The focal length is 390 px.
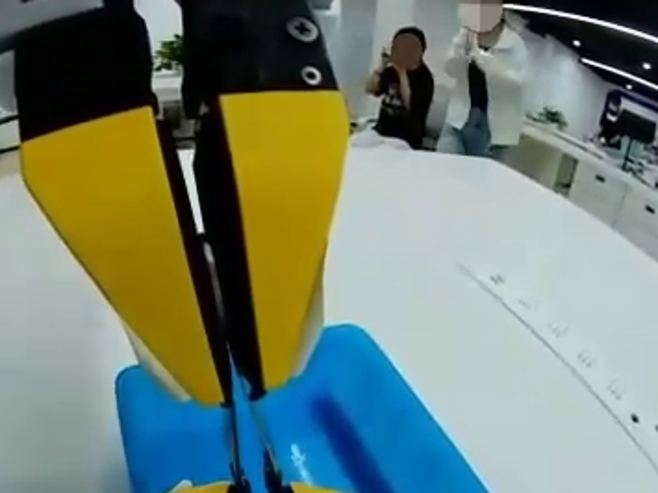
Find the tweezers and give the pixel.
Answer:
[273, 475]

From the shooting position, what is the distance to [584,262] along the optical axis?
1.627ft

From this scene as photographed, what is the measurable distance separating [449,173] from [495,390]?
574 mm

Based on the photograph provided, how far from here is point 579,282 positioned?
42.7 cm

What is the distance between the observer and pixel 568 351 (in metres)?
0.295

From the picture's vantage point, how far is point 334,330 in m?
0.191

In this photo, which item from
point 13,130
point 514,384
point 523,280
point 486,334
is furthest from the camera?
point 13,130

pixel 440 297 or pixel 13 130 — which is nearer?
pixel 440 297

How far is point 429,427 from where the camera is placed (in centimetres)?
14.5

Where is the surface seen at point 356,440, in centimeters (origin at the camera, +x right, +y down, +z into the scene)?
(1.7, 9.9, 18.4)

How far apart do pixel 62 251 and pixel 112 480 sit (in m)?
0.254

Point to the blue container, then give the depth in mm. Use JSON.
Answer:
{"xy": [408, 484], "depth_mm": 151}

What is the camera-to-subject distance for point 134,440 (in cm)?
12.4

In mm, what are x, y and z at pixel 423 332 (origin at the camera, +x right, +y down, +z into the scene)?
(73, 63, 285)

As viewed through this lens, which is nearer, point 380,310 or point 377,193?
point 380,310

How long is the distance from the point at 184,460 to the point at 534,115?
6091 mm

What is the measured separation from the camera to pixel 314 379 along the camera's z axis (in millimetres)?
202

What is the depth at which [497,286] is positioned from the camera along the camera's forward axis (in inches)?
14.63

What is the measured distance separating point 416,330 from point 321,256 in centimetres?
24.3
